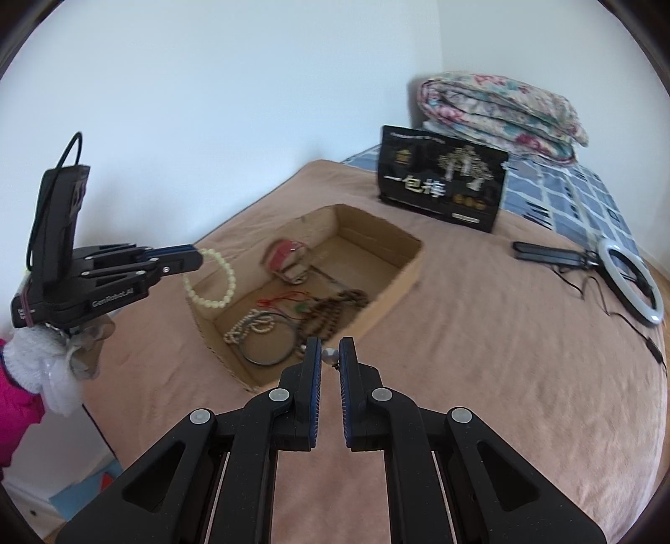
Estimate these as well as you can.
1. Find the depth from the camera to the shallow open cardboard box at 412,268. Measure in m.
0.281m.
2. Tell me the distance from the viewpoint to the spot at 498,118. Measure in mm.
706mm.
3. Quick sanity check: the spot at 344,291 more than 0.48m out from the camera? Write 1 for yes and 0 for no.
0
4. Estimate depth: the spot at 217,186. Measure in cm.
46.0cm.
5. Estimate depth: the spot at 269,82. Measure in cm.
42.4cm.
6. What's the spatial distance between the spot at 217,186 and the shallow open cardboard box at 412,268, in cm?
40.5cm.
